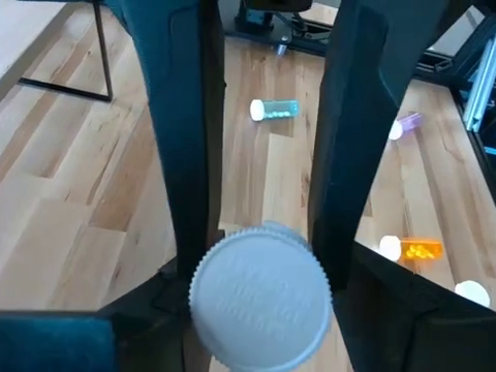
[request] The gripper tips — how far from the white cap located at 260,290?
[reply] Looks like 4.4 centimetres.
